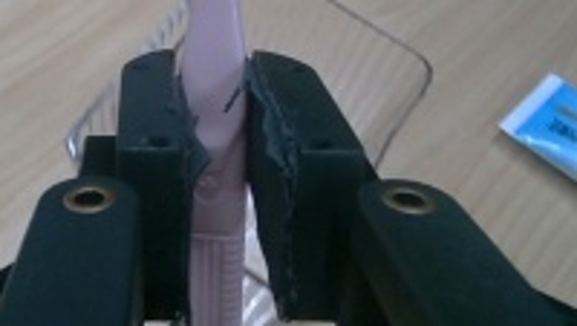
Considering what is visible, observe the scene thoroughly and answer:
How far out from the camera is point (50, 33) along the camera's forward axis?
1.098ft

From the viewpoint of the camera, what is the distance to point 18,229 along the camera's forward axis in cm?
28.1

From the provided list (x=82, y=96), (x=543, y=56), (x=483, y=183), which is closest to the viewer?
(x=82, y=96)

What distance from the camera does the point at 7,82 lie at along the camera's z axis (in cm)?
31.4

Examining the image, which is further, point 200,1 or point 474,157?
point 474,157

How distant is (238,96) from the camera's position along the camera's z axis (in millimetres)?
98

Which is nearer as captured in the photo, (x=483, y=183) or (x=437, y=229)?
(x=437, y=229)

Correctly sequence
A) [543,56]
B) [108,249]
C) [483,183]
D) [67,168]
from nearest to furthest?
[108,249] → [67,168] → [483,183] → [543,56]

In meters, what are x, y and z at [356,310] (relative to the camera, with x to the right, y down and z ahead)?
(0.008, 0.019, 0.084)

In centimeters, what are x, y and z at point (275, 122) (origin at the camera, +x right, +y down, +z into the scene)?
(-0.2, -0.6, 9.3)

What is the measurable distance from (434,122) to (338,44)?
12.9 centimetres

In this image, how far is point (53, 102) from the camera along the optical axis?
12.43 inches

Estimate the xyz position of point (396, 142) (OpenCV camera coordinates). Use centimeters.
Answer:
(5.6, -1.2, 35.2)

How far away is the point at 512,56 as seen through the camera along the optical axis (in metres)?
0.401

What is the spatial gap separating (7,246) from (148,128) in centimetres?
22.5

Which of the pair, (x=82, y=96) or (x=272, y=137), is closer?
(x=272, y=137)

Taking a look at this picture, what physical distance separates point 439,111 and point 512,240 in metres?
0.078

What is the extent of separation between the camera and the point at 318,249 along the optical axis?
87 millimetres

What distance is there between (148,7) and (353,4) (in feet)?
0.414

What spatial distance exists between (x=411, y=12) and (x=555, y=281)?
171mm

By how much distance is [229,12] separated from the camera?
0.310 ft

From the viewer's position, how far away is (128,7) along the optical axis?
14.00 inches
